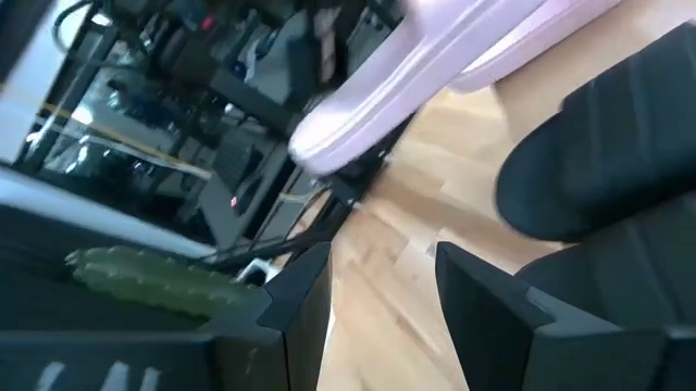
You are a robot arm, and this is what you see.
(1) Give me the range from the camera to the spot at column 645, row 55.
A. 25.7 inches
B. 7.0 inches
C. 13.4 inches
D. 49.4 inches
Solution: B.
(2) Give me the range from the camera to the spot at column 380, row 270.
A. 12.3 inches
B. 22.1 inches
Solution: B.
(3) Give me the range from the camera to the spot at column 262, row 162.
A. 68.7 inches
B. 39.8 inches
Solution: B.
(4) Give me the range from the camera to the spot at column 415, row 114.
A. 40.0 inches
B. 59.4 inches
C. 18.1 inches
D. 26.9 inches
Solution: D.
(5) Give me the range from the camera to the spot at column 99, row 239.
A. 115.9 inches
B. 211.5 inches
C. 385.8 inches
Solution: A.
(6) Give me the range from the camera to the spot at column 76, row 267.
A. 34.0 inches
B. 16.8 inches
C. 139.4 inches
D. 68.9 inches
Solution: B.
